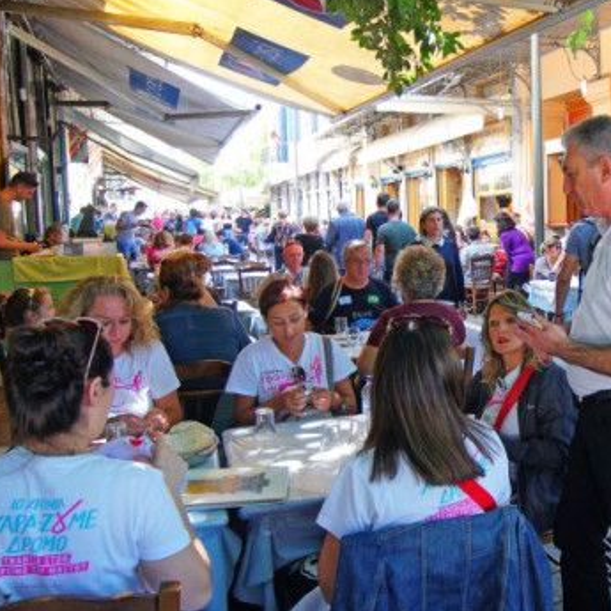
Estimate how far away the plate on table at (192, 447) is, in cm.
262.5
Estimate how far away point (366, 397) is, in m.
3.258
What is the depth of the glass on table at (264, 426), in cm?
289.3
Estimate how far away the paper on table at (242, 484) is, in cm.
223.2
